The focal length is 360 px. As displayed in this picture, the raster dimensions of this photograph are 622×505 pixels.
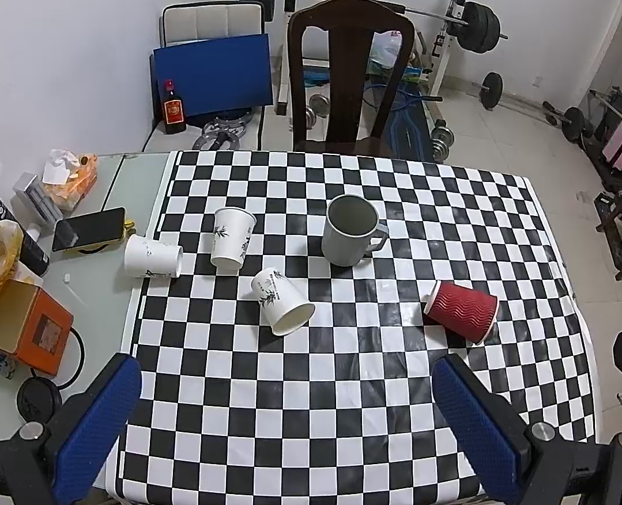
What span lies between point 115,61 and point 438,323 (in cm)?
109.6

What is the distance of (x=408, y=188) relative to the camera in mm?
752

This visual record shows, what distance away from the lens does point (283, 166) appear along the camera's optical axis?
751 mm

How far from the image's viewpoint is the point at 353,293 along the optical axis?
0.60m

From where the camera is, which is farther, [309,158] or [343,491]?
[309,158]

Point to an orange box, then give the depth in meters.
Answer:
[31,326], 0.401 meters

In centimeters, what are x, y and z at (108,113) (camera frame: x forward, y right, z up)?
(86.7, -59.3, 41.6)

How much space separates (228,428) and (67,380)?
0.29 m

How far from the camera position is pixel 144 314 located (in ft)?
1.79

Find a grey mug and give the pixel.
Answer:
[350,231]

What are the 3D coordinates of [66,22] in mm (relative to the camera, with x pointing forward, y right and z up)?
(536, -548, 535)

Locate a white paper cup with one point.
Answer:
(282, 301)

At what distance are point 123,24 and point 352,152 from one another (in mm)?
937

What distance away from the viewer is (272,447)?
457 mm

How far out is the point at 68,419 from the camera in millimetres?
71

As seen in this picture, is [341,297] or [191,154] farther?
[191,154]

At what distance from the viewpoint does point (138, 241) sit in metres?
0.54

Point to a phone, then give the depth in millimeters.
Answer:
[89, 229], 599 millimeters

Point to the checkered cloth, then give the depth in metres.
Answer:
[340, 415], 0.493 metres

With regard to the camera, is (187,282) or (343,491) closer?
(343,491)

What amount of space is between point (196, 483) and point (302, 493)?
0.15 m

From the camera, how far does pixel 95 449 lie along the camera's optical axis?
0.07 m
